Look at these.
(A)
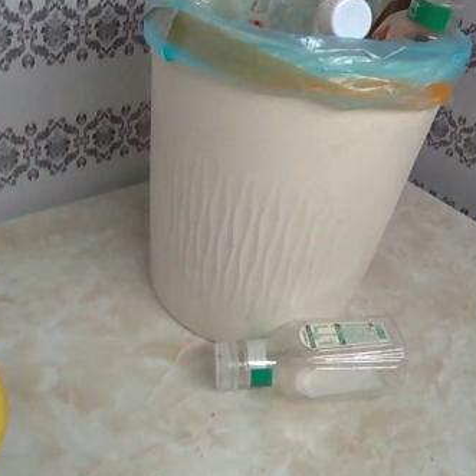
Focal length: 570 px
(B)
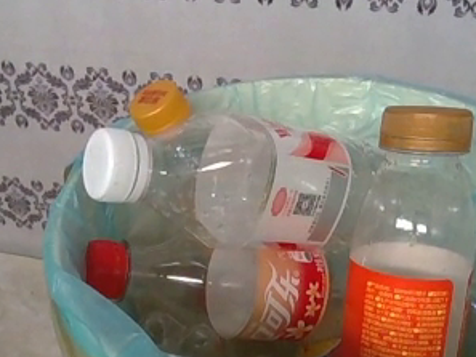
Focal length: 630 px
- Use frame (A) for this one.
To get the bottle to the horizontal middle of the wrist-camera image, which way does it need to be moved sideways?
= left
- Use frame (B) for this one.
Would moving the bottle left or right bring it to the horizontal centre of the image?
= left
